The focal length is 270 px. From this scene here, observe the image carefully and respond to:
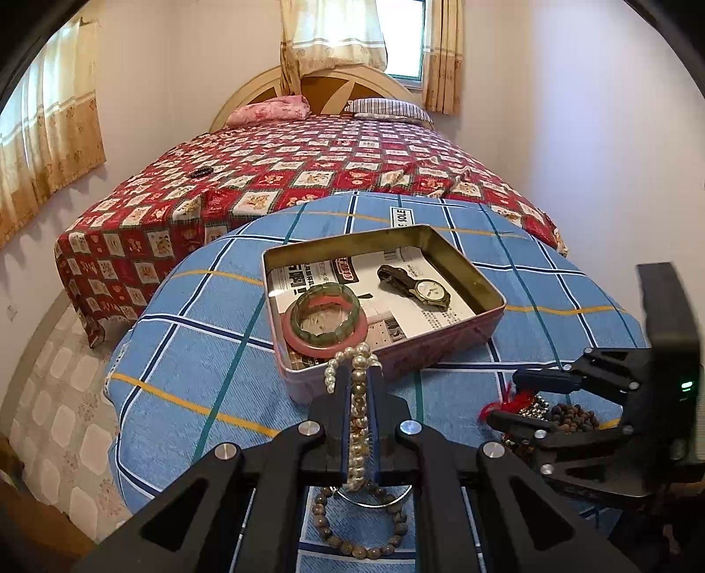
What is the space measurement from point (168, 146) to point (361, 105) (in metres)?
1.875

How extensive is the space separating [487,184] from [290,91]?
77.97 inches

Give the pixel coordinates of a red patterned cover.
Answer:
(282,176)

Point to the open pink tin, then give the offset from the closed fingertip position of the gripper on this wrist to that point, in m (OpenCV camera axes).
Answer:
(441, 344), offset (0.069, -0.002, 0.077)

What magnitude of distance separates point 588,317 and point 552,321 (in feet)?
0.231

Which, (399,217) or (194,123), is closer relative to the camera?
(399,217)

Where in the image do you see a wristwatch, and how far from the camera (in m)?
(419, 289), 0.278 m

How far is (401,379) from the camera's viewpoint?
0.216 meters

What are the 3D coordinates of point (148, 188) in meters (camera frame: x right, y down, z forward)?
(-0.668, -0.371, 0.628)

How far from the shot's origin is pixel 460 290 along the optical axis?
0.285 m

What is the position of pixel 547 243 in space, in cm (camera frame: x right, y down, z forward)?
(43.0, -13.3, 48.4)

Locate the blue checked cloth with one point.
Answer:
(212, 335)

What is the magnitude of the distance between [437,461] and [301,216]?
1.260 ft

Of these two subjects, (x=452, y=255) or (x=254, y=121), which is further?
(x=254, y=121)

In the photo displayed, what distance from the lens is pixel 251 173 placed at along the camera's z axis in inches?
22.91

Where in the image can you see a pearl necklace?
(358, 423)

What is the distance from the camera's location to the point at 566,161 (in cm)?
112.3

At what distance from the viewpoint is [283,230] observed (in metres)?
0.358

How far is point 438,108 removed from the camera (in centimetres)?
172.7

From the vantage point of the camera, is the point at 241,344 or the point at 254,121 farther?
the point at 254,121

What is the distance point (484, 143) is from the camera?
1.936 m

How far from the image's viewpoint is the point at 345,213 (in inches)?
15.51
